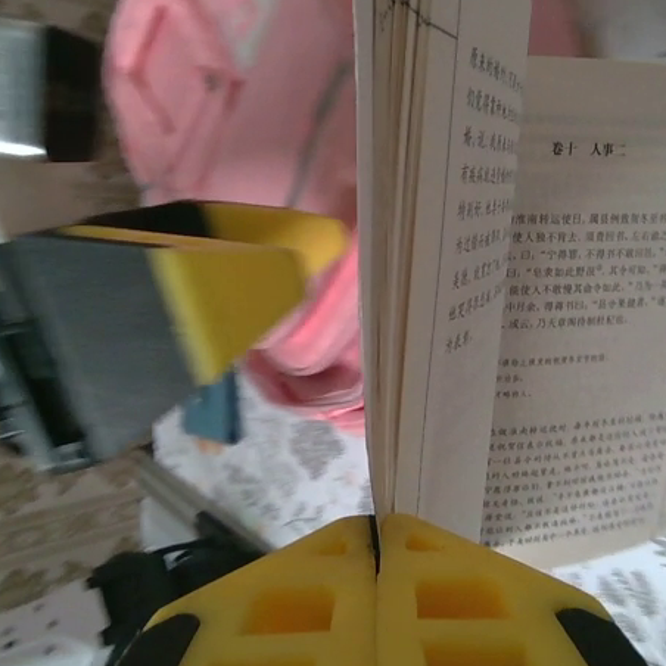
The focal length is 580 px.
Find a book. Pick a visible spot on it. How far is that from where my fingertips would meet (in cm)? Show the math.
Where the fingertips would meet: pixel (375, 544), depth ≈ 9.3 cm
Book: pixel (548, 201), depth ≈ 18.9 cm
Forward = object depth - fingertip depth = 18.9 - 9.3 = 9.6 cm
Right of the fingertips ≈ 5.8 cm
Down from the fingertips ≈ -7.6 cm
Distance = √(forward² + right² + down²) = √(9.6² + 5.8² + (-7.6)²) = 13.5 cm
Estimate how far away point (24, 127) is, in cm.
17.5
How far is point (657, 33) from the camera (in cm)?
23.8
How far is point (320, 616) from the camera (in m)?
0.071
